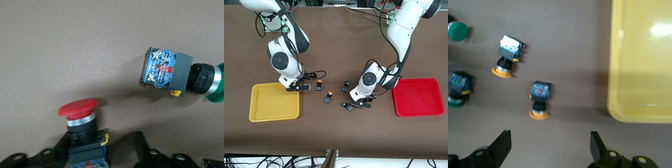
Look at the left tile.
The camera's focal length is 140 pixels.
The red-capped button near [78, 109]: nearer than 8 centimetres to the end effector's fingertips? Yes
